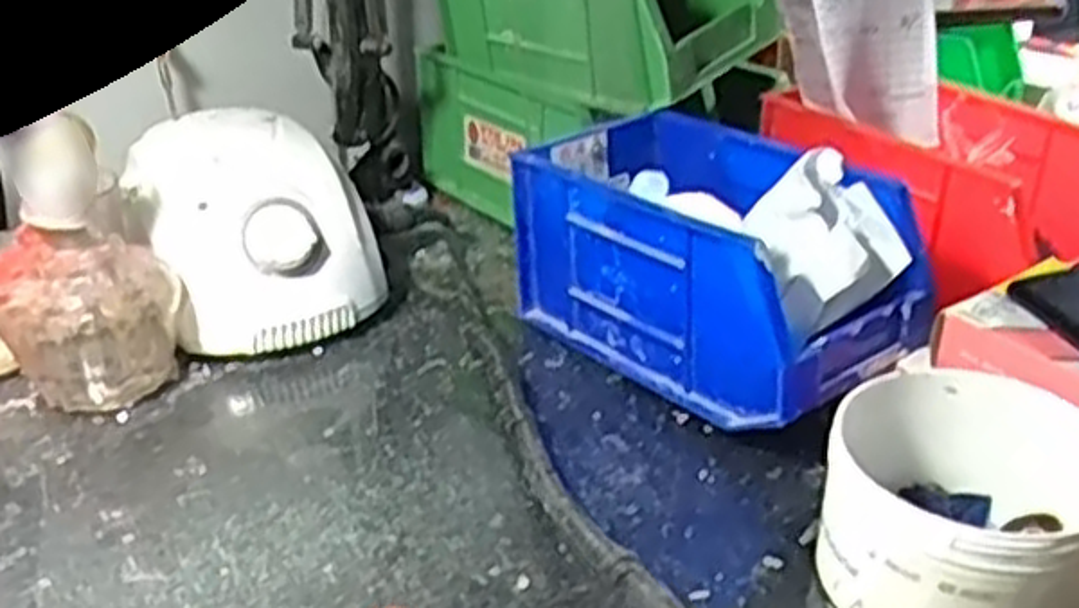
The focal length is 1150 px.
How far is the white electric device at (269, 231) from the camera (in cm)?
56.9
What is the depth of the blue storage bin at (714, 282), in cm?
52.5
